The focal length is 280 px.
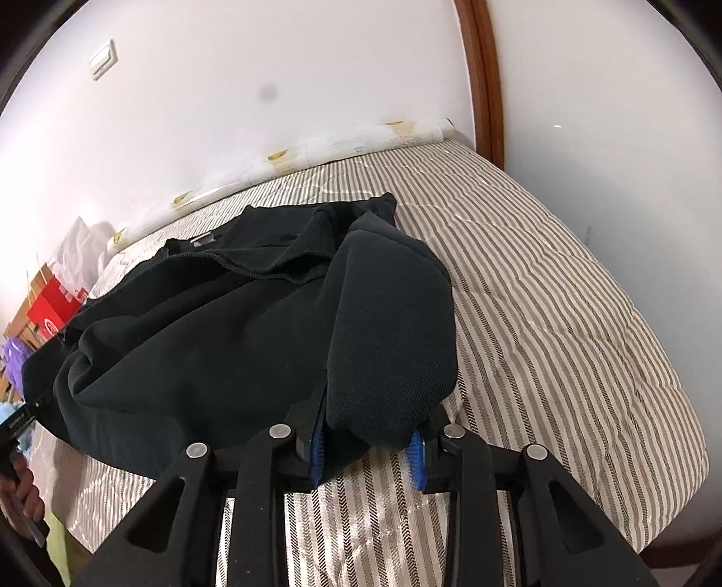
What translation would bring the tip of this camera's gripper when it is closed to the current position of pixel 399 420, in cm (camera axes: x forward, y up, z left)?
(-4.6, 0.0, -1.0)

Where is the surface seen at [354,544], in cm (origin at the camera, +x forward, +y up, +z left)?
(10.1, -11.9, 0.6)

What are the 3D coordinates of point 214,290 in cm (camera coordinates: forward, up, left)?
(17.9, 1.1, 10.8)

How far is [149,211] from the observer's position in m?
0.50

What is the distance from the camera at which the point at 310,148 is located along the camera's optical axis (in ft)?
1.51

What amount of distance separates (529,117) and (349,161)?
349mm

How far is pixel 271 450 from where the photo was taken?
0.221 ft

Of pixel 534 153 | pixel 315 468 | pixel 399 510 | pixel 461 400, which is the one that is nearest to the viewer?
pixel 315 468

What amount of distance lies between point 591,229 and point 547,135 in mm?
174

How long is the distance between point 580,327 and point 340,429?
0.18 metres

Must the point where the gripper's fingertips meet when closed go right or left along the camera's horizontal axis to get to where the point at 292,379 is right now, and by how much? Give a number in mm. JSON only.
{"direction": "left", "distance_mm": 38}

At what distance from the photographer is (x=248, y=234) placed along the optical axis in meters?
0.29

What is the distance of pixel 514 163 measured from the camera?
0.46 meters

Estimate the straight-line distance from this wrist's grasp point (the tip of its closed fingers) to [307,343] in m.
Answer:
0.04

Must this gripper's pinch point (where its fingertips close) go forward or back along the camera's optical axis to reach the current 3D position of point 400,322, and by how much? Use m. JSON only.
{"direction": "back", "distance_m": 0.026}

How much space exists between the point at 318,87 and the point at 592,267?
20.91 inches

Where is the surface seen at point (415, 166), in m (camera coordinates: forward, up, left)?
(0.388, 0.216, -0.077)

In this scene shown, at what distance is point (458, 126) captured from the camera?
0.48 metres

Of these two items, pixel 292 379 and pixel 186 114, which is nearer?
pixel 292 379

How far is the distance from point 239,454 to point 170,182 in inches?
26.21

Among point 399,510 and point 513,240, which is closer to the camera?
point 399,510

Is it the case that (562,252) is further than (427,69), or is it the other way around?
(427,69)

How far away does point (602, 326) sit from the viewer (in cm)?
15.4

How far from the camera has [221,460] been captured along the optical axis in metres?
0.07

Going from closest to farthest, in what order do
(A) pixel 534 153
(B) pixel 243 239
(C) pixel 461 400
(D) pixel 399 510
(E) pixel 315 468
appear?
(E) pixel 315 468 < (D) pixel 399 510 < (C) pixel 461 400 < (B) pixel 243 239 < (A) pixel 534 153

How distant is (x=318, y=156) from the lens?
46.0 cm

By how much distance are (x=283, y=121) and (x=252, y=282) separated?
448 mm
